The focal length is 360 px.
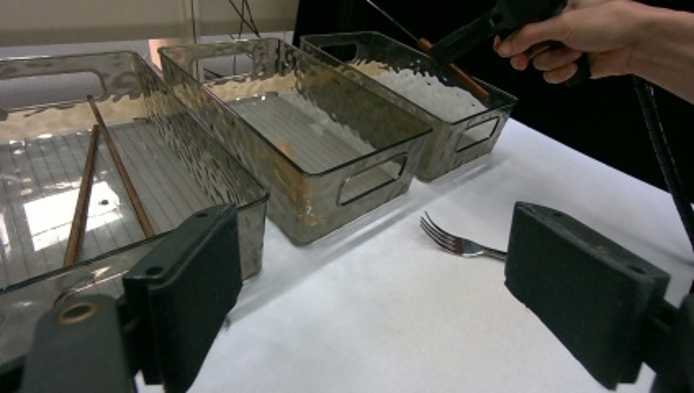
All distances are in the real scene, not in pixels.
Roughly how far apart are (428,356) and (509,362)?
0.197 ft

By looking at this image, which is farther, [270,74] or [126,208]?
[270,74]

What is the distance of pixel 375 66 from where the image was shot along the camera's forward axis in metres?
0.591

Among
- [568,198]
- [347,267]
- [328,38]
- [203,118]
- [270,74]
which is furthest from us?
[328,38]

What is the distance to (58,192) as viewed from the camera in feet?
0.958

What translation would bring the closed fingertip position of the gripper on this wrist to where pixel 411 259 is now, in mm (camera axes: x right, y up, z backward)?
(46, -46, -193)

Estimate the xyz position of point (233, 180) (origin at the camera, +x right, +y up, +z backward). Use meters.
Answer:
(-0.083, 0.012, -0.260)

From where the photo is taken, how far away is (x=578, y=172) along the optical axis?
18.87 inches

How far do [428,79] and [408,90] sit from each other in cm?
4.1

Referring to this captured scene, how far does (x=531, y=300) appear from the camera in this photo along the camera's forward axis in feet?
0.288

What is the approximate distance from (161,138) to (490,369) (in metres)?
0.369

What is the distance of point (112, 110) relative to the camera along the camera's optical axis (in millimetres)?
373

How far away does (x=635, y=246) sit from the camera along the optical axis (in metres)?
0.377

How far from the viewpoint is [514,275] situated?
94 millimetres

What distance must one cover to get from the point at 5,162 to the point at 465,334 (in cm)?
41.0

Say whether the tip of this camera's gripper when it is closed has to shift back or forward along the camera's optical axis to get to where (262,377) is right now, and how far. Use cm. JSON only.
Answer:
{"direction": "forward", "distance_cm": 9.9}

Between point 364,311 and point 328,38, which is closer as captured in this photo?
point 364,311

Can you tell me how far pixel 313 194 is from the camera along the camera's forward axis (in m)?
0.258

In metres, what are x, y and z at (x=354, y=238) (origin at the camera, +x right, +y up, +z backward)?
(0.007, -0.036, -0.315)

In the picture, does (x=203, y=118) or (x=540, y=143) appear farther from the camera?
(x=540, y=143)

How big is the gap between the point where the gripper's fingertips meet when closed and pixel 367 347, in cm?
15.6

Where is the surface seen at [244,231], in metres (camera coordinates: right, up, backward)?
(-0.064, -0.022, -0.224)

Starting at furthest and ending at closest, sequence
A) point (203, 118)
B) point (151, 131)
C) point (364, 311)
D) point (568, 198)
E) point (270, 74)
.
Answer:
point (270, 74)
point (568, 198)
point (151, 131)
point (203, 118)
point (364, 311)

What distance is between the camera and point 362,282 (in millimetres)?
279

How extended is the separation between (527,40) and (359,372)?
318 millimetres

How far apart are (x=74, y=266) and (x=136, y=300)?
135mm

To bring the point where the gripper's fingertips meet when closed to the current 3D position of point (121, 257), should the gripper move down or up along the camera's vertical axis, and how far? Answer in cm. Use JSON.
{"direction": "down", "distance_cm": 2.2}
